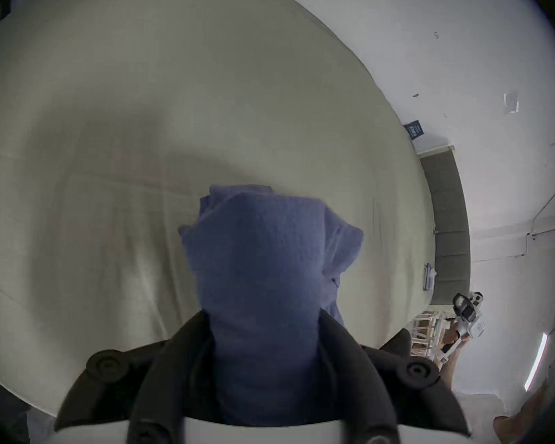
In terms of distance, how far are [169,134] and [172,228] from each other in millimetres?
80

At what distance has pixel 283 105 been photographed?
0.23 meters

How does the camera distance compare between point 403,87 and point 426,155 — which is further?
point 426,155

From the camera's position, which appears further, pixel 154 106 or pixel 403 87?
pixel 403 87

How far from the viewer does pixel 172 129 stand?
5.29 inches

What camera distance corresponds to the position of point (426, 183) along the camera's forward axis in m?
1.10

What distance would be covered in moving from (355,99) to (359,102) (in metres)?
0.03

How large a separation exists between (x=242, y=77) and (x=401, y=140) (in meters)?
0.94

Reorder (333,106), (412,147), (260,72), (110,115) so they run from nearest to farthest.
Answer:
1. (110,115)
2. (260,72)
3. (333,106)
4. (412,147)

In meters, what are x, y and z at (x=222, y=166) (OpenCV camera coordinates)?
(-0.050, -0.051, 0.164)

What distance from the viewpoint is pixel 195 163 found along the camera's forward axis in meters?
0.15

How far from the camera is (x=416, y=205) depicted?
29.51 inches

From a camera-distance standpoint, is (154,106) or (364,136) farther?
(364,136)

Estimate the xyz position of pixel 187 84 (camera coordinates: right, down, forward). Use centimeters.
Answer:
(-8.7, -13.4, 14.0)

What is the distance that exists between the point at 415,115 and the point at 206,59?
1.36 metres

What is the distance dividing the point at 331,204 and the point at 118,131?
264mm

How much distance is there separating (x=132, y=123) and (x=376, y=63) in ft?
3.59

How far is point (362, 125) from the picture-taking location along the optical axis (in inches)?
16.23

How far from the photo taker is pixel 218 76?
0.16 metres

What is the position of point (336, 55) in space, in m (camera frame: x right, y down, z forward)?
(0.205, -0.541, 0.449)

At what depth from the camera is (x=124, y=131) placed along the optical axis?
4.21 inches

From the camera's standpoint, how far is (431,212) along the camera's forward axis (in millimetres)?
1027

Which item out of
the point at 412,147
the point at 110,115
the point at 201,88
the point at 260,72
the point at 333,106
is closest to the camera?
the point at 110,115
